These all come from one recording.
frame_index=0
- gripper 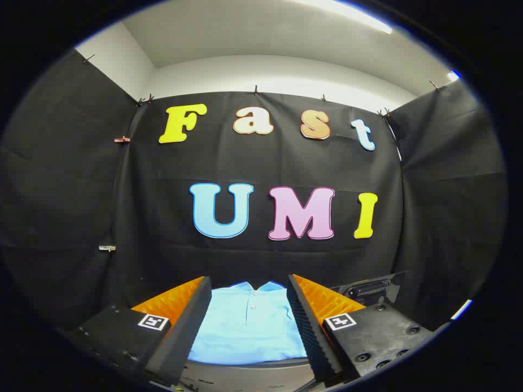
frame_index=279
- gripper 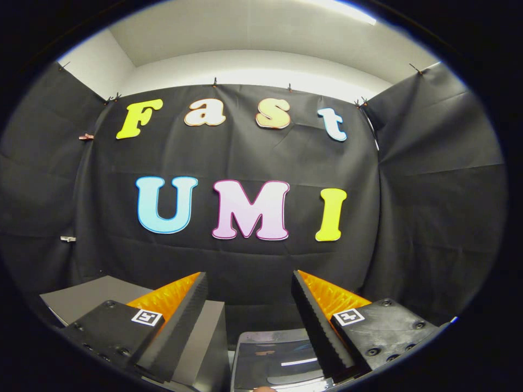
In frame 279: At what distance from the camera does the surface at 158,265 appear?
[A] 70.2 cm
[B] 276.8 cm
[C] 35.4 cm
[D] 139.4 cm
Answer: A
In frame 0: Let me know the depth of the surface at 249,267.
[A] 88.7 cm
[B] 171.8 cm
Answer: A
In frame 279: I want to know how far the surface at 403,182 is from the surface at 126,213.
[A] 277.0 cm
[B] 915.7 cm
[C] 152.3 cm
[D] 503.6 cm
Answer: C
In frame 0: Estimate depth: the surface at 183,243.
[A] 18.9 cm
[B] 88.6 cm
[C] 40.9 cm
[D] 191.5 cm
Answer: B
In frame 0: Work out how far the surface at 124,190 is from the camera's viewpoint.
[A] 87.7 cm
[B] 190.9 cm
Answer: A
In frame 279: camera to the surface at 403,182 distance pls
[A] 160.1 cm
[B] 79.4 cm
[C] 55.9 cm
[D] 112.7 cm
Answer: B
